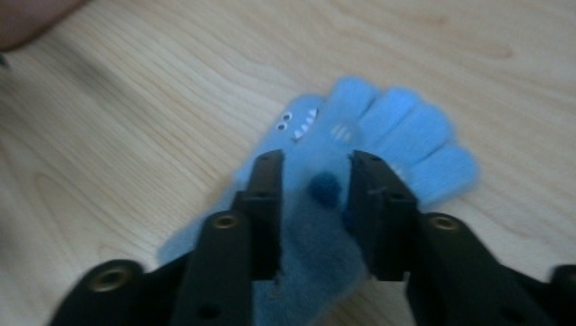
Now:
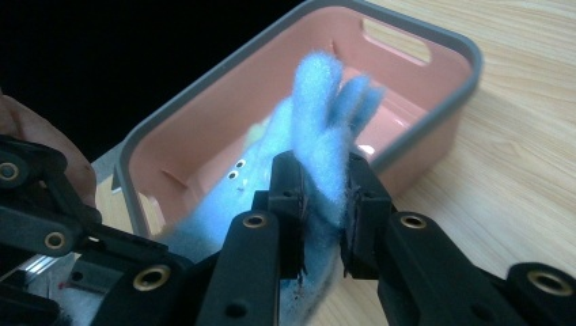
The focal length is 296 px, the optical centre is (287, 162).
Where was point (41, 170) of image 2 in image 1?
moved
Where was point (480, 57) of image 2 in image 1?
out of view
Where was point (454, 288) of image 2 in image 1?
on the gripper
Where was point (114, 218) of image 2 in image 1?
out of view
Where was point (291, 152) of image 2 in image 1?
moved
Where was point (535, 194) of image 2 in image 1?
out of view
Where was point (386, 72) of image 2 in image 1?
out of view
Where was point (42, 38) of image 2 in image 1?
out of view
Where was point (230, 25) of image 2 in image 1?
out of view
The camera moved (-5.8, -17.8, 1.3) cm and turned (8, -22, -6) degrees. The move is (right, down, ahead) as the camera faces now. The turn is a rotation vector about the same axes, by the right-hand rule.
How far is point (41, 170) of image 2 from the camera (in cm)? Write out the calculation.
Same point in image 1: it moved, so can't triangulate
Depth by eye ≈ 8.5 cm
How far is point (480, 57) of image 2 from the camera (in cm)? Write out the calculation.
Same point in image 1: out of view, so can't triangulate
Depth by eye ≈ 18.9 cm
